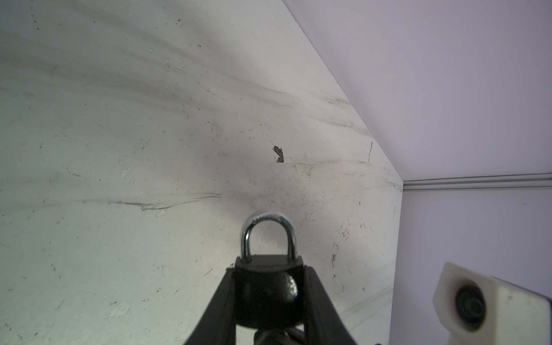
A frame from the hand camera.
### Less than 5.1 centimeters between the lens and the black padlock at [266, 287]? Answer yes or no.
No

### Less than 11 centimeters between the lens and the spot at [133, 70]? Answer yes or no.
No

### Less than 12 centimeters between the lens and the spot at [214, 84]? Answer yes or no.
No

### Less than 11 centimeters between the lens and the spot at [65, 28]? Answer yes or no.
No

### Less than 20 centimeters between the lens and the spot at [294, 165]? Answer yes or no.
No

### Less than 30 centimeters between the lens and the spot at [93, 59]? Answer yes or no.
Yes

